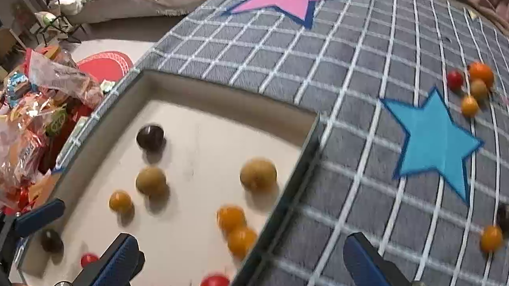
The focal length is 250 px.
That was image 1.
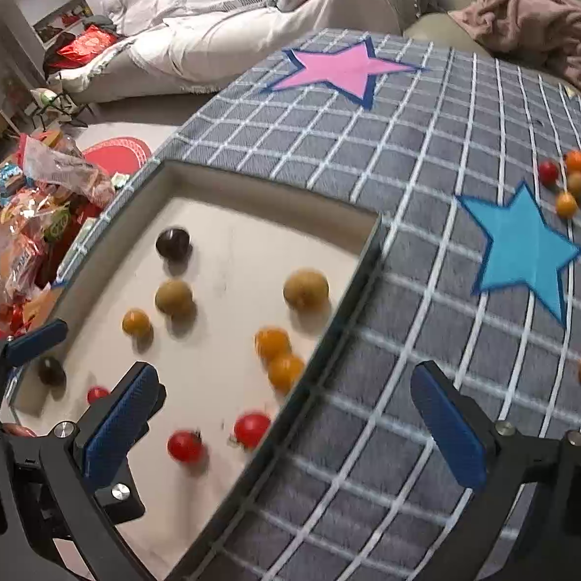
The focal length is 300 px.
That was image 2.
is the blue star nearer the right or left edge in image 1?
Right.
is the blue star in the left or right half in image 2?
Right.
